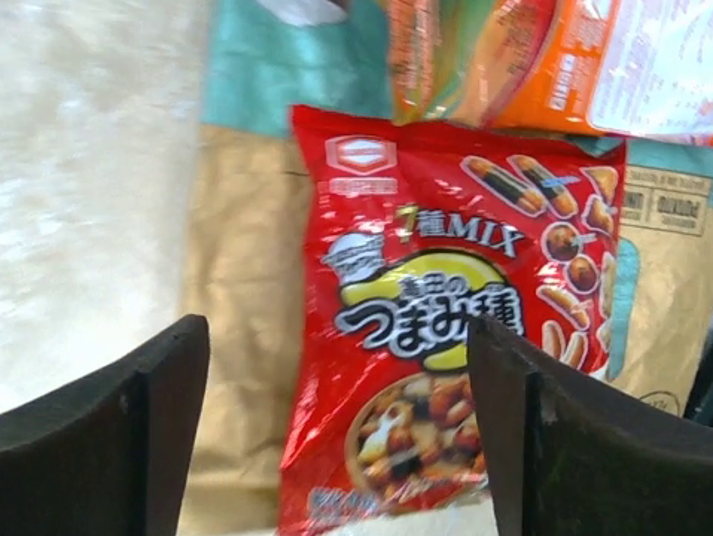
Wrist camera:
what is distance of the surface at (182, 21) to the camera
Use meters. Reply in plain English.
The surface at (182, 21) is at a depth of 0.194 m.
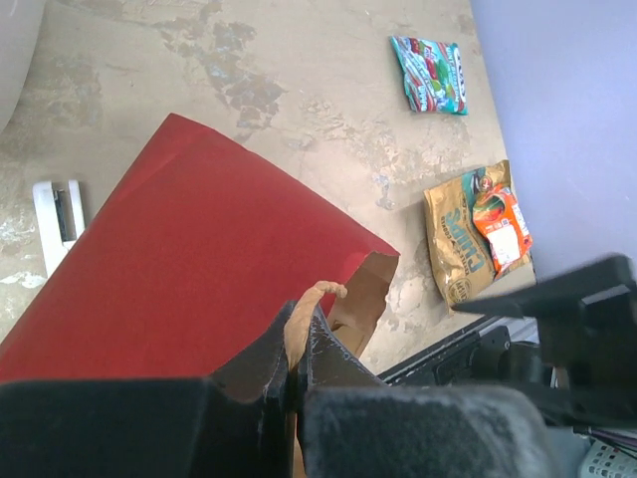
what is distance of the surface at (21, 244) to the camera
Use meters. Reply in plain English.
The surface at (21, 244) is at a depth of 0.373 m.
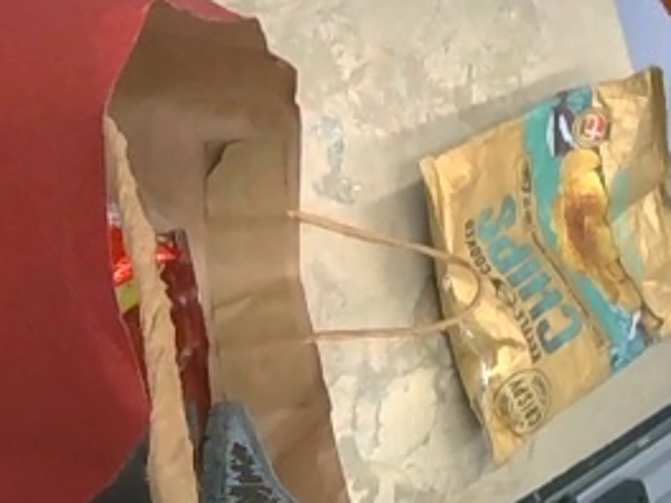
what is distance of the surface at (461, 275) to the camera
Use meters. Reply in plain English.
The surface at (461, 275) is at a depth of 0.636 m.
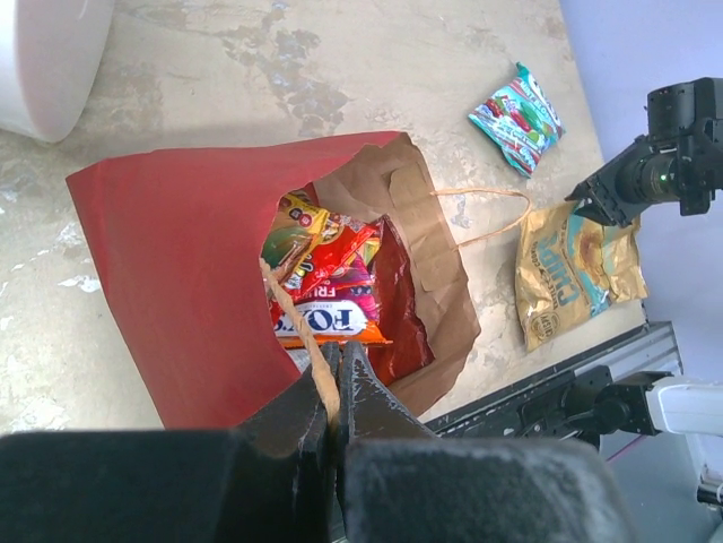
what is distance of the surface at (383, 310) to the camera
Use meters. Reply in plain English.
The surface at (383, 310) is at a depth of 0.427 m.
